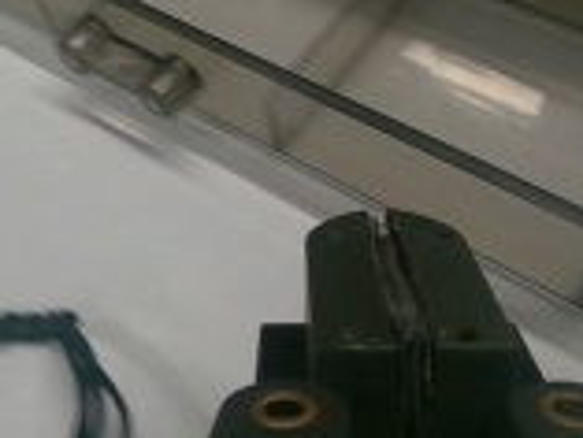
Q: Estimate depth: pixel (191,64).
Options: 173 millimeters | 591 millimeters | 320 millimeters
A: 173 millimeters
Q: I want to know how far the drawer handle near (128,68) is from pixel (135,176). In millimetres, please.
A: 24 millimeters
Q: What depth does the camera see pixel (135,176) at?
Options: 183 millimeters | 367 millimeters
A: 183 millimeters
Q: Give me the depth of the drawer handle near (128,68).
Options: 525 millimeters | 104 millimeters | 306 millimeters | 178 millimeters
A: 178 millimeters
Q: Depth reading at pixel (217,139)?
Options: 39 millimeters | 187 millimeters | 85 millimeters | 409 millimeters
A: 187 millimeters
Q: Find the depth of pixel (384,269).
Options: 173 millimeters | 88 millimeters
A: 88 millimeters
